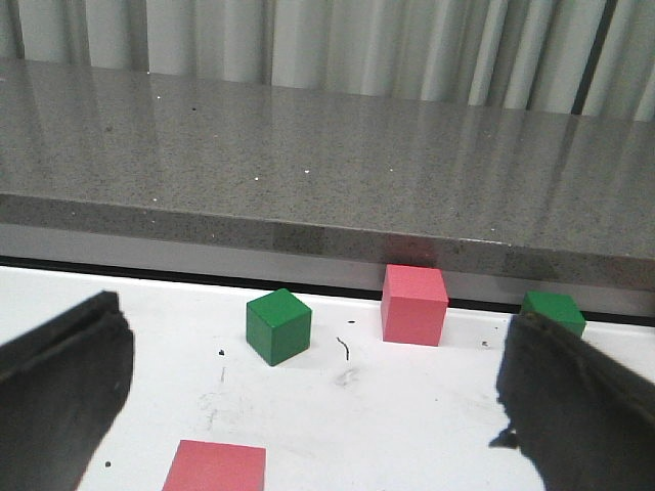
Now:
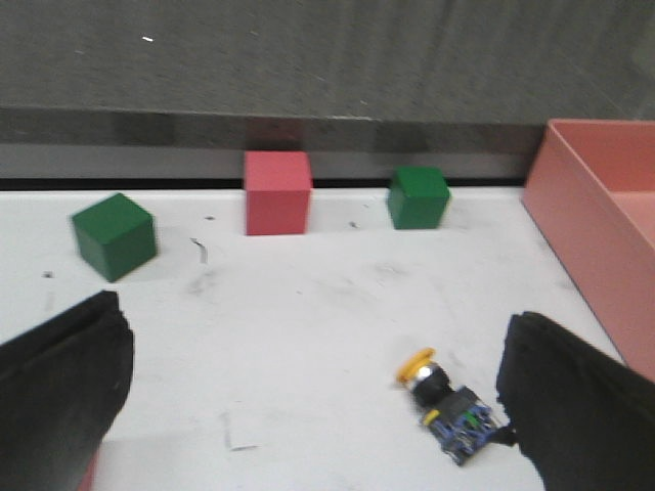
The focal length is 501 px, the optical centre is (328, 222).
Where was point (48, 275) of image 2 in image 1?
[222, 353]
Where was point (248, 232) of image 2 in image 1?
[386, 338]
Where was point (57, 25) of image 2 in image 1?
[239, 159]
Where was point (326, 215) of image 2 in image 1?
[459, 331]
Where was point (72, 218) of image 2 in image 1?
[246, 304]
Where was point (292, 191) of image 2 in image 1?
[429, 301]
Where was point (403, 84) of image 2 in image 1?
[530, 216]
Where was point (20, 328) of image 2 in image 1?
[196, 397]
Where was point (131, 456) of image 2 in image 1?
out of view
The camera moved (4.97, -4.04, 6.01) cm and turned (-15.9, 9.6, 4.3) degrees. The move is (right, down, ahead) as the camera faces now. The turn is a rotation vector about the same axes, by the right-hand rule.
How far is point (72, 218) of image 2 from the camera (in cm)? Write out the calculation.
Same point in image 1: (246, 304)
Lens distortion: small
Without the rotation = (246, 304) rotated by (15.9, -9.6, -4.3) degrees = (159, 174)
Parallax in x = 159 - 72 = 87 px
Pixels from centre = 159 - 328 = -169 px
Depth = (focal length * move right - pixels from centre * move ahead) / parallax = (501 * 4.97 - (-169) * 6.01) / 87 = (2489.97 - (-1015.69)) / 87 = 3505.66 / 87 = 40.3 cm
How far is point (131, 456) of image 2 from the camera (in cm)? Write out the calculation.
Same point in image 1: out of view, so can't triangulate
Depth ≈ 32.9 cm
